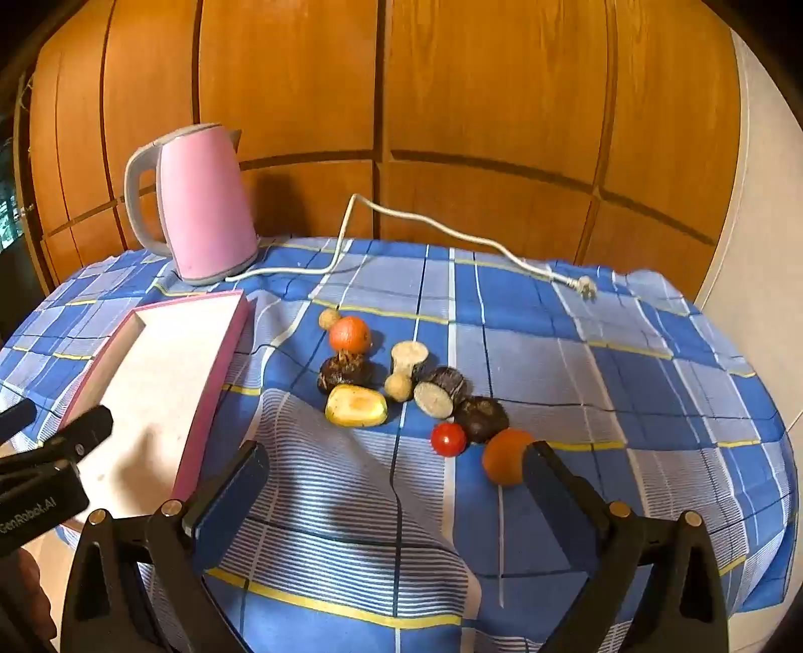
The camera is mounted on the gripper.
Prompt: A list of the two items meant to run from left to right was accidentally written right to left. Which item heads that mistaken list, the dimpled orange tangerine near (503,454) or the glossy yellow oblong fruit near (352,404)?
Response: the dimpled orange tangerine

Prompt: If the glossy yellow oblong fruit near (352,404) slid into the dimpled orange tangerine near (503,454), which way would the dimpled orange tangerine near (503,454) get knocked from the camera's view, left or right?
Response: right

